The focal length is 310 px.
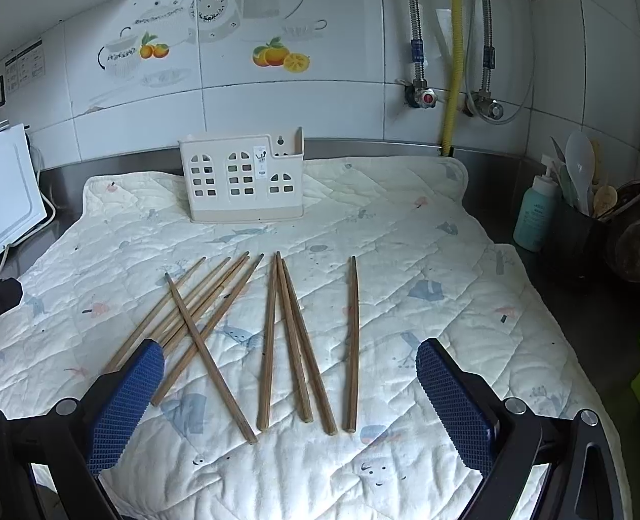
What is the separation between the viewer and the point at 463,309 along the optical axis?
0.316m

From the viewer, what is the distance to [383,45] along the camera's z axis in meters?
0.443

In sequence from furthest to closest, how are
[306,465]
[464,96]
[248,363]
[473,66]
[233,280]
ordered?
[464,96]
[473,66]
[233,280]
[248,363]
[306,465]

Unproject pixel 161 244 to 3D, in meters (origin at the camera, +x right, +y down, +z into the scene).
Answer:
(-0.240, -0.023, 0.429)

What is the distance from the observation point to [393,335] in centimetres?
28.7

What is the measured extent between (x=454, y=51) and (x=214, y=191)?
0.479m

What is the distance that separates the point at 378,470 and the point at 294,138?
468mm

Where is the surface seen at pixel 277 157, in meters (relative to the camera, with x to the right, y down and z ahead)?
(-0.061, -0.153, 0.445)

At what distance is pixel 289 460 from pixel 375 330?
15.0cm

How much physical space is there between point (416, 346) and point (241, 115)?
47.6cm

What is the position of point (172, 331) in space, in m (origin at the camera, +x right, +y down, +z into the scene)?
(-0.146, 0.073, 0.282)

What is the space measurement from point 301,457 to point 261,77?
550 mm

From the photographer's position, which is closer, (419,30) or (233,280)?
(233,280)

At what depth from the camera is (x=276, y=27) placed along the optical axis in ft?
1.390

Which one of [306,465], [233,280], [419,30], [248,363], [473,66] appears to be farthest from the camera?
[473,66]

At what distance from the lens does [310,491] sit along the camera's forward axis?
6.42 inches

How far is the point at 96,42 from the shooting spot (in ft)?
1.284

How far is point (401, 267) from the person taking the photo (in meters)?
0.386

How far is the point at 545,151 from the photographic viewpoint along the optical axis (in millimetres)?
467

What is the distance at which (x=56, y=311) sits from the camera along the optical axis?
28.4 centimetres

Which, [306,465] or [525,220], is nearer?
[306,465]

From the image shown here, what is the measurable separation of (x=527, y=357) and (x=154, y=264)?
0.464 m

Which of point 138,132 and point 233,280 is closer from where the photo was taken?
point 233,280
